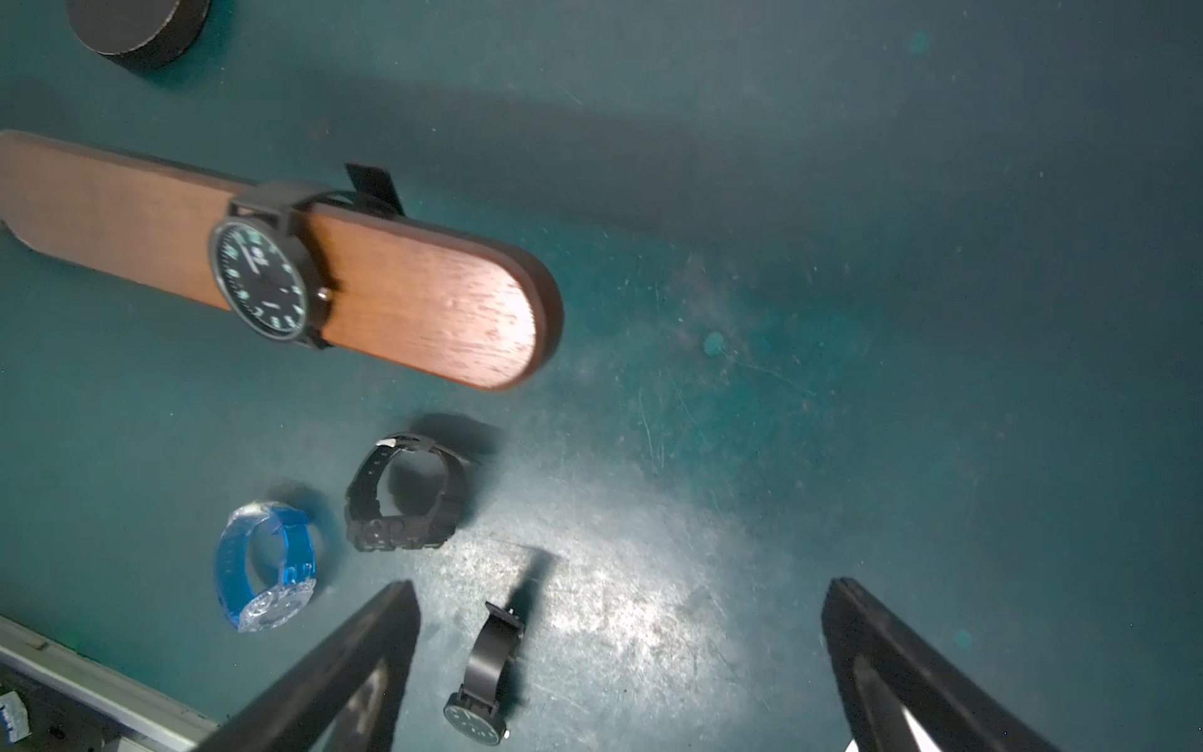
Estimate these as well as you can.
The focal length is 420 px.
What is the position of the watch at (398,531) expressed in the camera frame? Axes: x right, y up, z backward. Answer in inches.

-5.0, -3.6, -9.8

